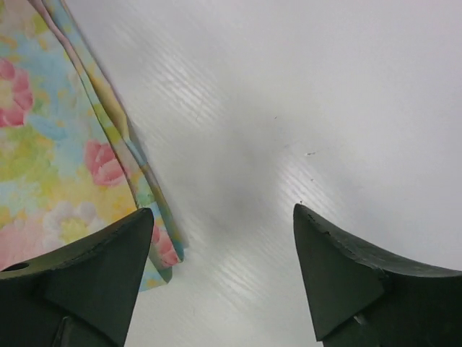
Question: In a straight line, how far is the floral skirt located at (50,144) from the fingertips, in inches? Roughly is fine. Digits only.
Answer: 5

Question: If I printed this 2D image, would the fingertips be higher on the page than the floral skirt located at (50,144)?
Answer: no

